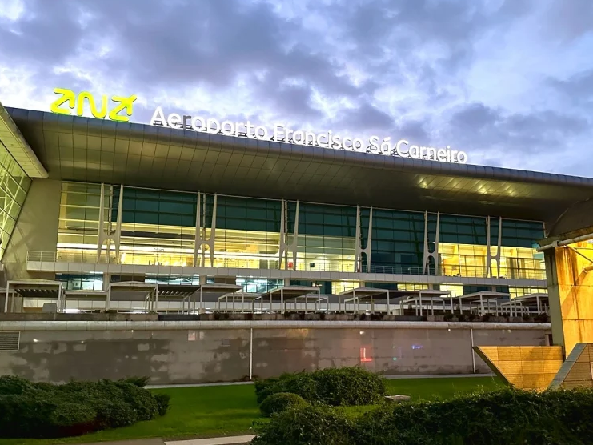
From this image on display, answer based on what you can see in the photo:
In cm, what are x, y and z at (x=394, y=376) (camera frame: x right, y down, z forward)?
(620, 977, 3437)

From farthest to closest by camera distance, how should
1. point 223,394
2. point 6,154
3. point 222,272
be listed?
point 222,272
point 6,154
point 223,394

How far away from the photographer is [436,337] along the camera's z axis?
35.9 m

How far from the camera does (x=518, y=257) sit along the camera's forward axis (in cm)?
6355

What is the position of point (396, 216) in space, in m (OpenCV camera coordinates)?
(10.98, -0.66, 59.70)

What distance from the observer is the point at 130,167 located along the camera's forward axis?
4735cm

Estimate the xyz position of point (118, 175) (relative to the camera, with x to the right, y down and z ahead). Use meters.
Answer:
(-15.49, -4.08, 48.98)

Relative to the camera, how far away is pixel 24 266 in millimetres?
47339

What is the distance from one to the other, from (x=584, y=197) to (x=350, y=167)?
26.6m

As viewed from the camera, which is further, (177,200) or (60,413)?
(177,200)

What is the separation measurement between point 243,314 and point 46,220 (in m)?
24.9

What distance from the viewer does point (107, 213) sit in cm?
5039

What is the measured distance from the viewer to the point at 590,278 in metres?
18.9

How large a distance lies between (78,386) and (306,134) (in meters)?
34.6

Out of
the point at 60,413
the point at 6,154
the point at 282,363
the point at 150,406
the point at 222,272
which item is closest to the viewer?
the point at 60,413

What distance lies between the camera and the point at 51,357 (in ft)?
95.5

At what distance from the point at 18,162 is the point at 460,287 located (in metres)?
44.5

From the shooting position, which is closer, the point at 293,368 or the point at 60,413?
the point at 60,413

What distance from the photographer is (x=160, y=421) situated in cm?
1704

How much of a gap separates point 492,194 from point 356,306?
18991 millimetres

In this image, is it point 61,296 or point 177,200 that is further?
point 177,200

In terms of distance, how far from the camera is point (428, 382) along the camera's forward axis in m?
28.4

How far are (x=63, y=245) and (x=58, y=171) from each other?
6.48 meters
